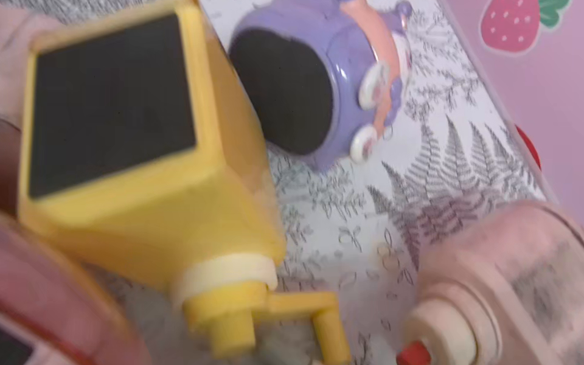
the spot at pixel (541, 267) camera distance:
14cm
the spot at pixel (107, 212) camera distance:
10cm
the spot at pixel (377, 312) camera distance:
18cm
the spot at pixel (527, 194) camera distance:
25cm
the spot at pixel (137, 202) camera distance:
10cm
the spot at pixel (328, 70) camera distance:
16cm
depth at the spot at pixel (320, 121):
16cm
